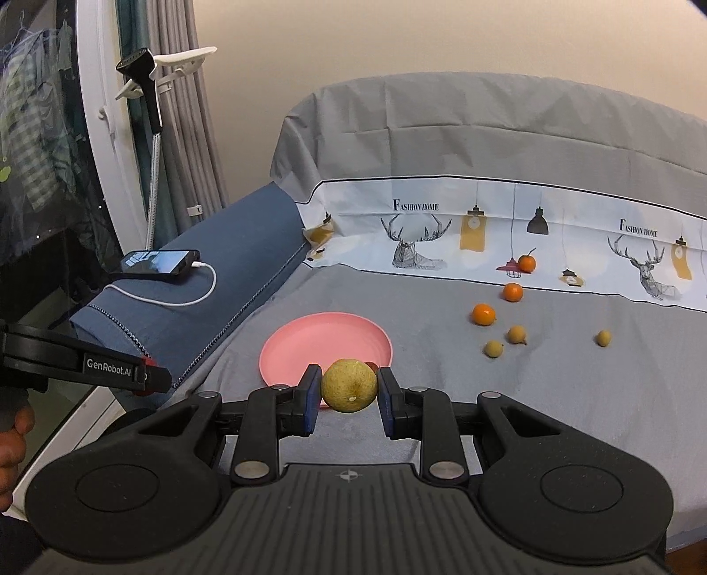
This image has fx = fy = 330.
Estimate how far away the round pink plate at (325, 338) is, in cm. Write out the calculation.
Physical span: about 19.8 cm
Edges: (259, 359), (385, 333)
Span in the image = sqrt((385 - 259)^2 + (359 - 333)^2) = 129 px
Distance from the camera = focal length * physical span / span in the image = 330 * 19.8 / 129 = 50.7 cm
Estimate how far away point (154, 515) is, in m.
0.04
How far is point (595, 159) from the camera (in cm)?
58.9
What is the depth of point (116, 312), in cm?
38.0
